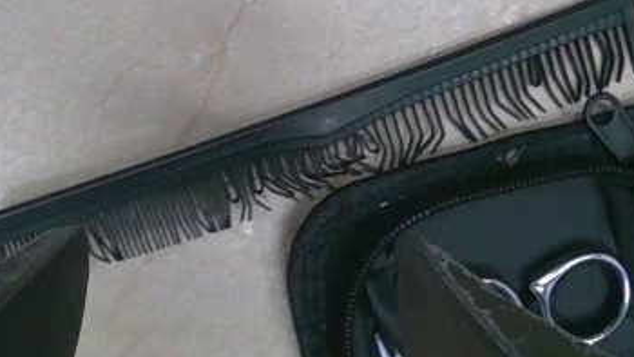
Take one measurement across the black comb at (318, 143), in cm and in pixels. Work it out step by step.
Actual size: about 2.0 cm
Edges: (306, 108), (332, 180)
Size in the image = sqrt((332 - 306)^2 + (180 - 108)^2) = 77 px
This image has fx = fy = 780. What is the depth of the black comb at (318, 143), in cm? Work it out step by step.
Depth = focal length * actual size / size in the image = 780 * 2.0 / 77 = 20.3 cm
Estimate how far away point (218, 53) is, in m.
0.190
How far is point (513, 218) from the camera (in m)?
0.202
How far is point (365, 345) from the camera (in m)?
0.203
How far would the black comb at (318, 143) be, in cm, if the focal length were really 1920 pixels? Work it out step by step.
Depth = focal length * actual size / size in the image = 1920 * 2.0 / 77 = 49.9 cm
